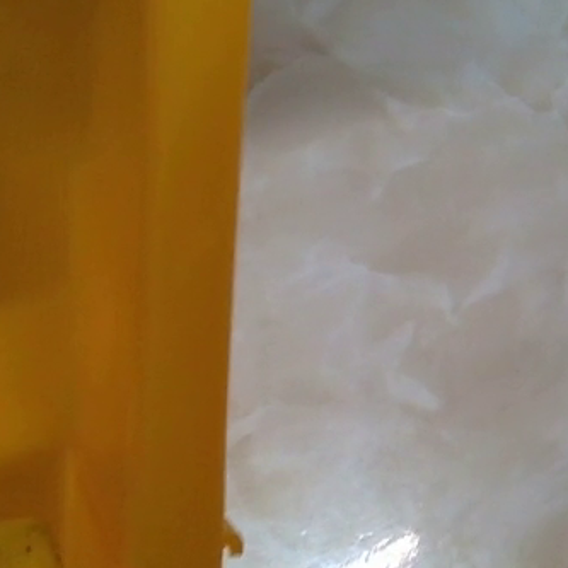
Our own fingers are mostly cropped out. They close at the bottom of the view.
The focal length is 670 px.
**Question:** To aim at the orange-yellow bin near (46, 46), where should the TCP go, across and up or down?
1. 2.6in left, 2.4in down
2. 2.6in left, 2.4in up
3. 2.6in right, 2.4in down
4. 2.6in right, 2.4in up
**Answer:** 2

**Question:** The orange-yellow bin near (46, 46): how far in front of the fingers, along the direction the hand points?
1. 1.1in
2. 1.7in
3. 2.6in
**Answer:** 3

